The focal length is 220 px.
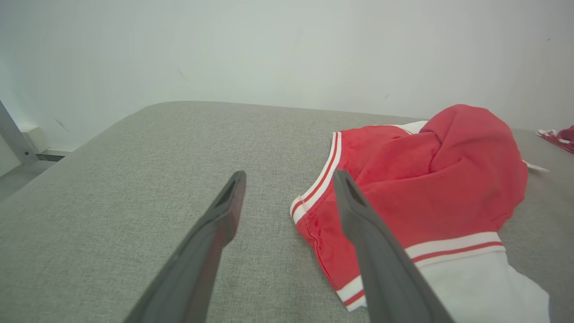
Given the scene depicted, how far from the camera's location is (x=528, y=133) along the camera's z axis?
45.8cm

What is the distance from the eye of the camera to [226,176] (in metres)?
0.258

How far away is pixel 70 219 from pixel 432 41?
0.774 m

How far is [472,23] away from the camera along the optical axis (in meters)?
0.510

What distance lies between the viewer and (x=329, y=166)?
0.275 meters

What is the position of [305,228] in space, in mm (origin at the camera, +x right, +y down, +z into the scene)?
(17, 52, 197)

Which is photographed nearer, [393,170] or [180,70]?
[393,170]

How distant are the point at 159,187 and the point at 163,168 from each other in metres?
0.033

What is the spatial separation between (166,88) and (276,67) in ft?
1.064

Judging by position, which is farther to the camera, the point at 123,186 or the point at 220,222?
the point at 123,186

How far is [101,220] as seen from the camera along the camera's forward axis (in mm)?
205

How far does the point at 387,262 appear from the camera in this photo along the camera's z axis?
0.065 metres

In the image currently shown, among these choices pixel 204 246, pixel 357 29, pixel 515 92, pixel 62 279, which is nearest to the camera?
pixel 204 246

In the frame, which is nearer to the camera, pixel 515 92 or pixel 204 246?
pixel 204 246

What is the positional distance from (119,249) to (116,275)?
24mm

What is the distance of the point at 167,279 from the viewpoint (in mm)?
58

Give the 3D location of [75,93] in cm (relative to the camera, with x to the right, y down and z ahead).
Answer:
(-64.4, -23.7, 63.2)

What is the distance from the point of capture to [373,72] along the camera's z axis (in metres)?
0.583

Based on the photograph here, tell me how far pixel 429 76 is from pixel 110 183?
0.739m

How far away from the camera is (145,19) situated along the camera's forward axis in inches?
20.95

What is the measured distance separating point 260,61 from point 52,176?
0.493m

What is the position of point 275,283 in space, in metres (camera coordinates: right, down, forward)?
(-0.009, 0.091, 0.173)

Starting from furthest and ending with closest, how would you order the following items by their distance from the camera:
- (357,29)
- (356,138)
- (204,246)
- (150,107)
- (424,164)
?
(357,29), (150,107), (356,138), (424,164), (204,246)
